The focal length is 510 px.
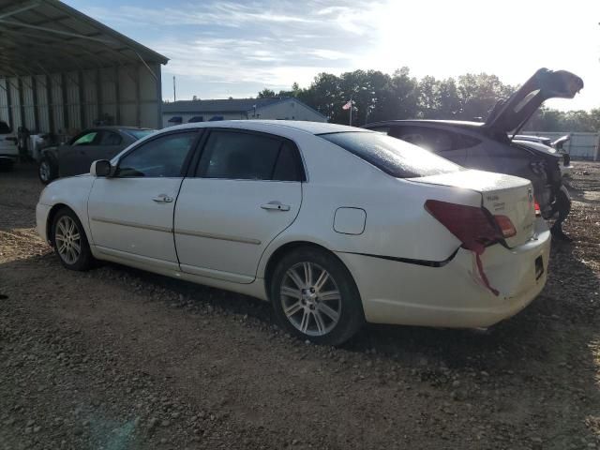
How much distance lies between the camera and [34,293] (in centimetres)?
455

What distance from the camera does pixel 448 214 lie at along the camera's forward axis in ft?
9.93

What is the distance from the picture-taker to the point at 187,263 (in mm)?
4207

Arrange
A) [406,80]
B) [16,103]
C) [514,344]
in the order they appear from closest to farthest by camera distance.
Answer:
[514,344] < [16,103] < [406,80]

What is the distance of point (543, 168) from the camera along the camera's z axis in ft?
20.5

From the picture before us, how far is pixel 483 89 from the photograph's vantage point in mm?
70250

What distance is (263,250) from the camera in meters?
3.68

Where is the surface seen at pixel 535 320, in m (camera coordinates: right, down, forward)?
(1.88, 0.76, 4.03)

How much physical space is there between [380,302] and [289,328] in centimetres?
81

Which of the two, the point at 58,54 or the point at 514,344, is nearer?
the point at 514,344

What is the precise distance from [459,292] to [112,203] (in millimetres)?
3252

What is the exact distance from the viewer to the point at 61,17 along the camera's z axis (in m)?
14.8

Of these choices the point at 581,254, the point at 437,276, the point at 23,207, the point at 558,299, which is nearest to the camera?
the point at 437,276

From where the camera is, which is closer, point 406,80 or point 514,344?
point 514,344

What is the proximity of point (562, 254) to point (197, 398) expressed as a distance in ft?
15.9

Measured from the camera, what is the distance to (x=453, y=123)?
21.8 ft

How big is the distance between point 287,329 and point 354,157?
4.44 feet

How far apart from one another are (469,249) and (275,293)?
1440mm

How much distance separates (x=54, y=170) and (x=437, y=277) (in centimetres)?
1286

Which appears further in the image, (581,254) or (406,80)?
(406,80)

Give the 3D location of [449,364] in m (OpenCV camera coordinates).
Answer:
(0.98, 0.91, 3.33)

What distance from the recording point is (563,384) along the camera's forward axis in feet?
10.1

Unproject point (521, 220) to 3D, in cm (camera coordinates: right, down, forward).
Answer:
(150, -3, 343)
